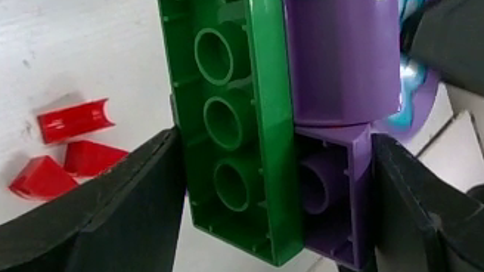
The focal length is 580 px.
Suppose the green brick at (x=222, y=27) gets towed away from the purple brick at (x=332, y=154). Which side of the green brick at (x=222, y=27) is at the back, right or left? right
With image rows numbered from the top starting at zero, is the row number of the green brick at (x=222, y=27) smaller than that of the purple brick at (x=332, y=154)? yes
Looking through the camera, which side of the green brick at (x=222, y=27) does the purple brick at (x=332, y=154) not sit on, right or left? left
